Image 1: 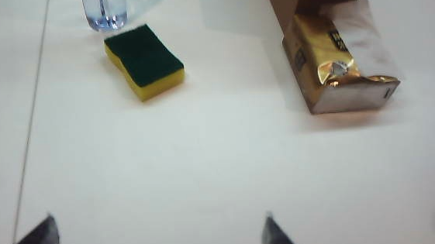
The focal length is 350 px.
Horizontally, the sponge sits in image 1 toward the left.
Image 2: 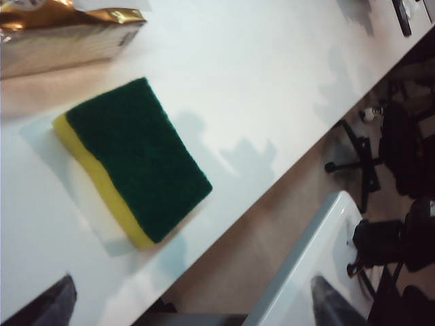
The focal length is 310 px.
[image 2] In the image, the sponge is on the left.
